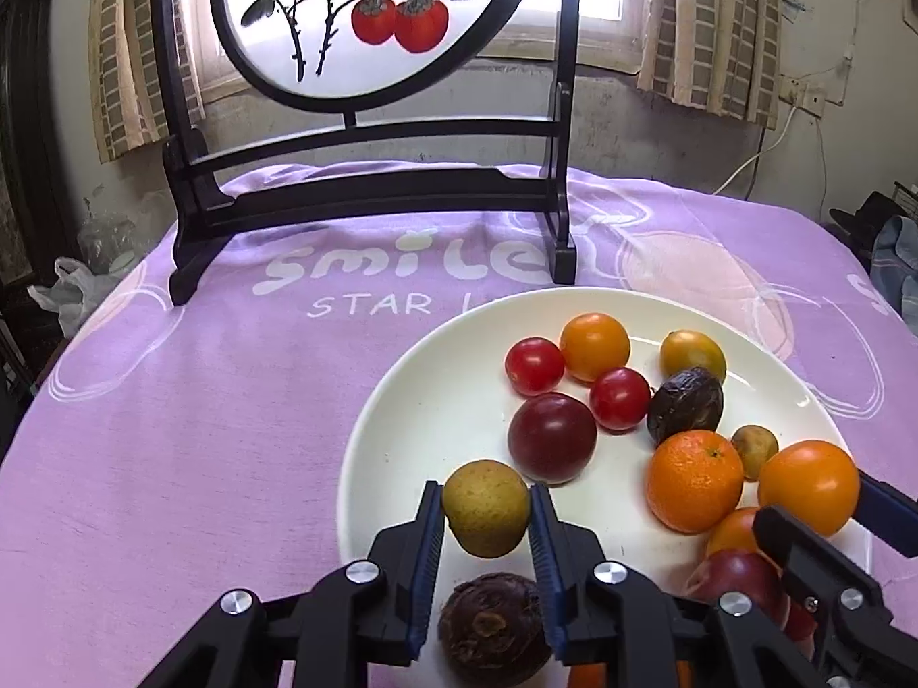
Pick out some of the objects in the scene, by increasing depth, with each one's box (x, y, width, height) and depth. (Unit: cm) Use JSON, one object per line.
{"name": "red cherry tomato", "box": [684, 549, 106, 80], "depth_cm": 10.0}
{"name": "red cherry tomato", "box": [508, 393, 89, 91], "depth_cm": 16.7}
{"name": "red cherry tomato", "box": [589, 367, 63, 65], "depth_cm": 19.0}
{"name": "red cherry tomato", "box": [505, 337, 60, 60], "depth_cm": 20.5}

